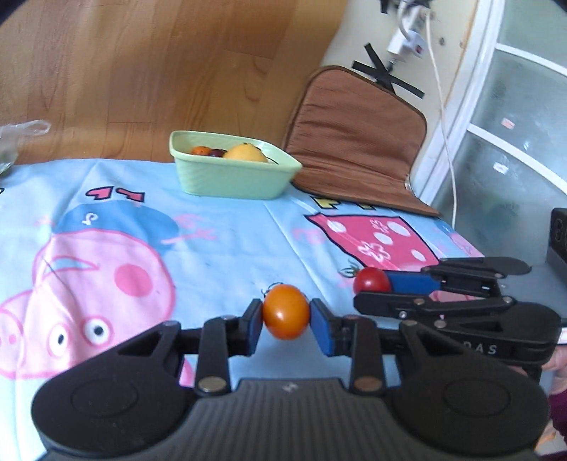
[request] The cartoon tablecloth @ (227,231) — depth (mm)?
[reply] 257 mm
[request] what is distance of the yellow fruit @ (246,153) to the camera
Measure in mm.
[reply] 313 mm
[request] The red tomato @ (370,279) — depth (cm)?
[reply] 17.9 cm
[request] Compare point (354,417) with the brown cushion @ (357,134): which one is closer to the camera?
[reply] point (354,417)
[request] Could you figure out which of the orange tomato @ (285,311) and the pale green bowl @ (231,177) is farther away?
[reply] the pale green bowl
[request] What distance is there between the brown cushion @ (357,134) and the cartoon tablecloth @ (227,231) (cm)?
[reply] 39.8 cm
